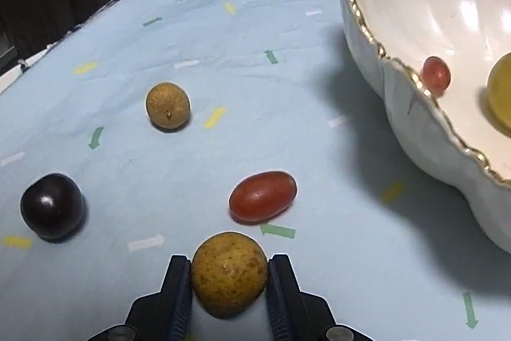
If a finger tracing straight across the picture must touch the brown round fruit near 167,106 before the dark plum near 50,205, does it start from the right or left? Answer: right
For someone looking through this camera's viewfinder, is the dark plum near 50,205 on their left or right? Answer: left
Measuring sideways from the white scalloped bowl near 461,149, which edge of the frame, left or right, could a ruler reach only in the longest distance? Answer: left
